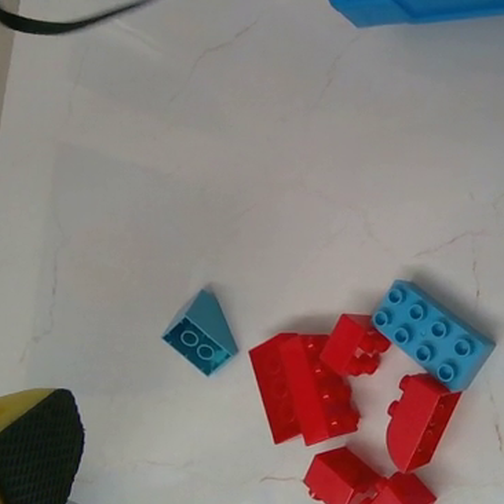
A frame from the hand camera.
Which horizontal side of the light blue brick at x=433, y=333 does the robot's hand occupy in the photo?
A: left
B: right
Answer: A: left
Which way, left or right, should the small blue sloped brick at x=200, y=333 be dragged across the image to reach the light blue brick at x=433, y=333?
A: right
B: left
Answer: A: right
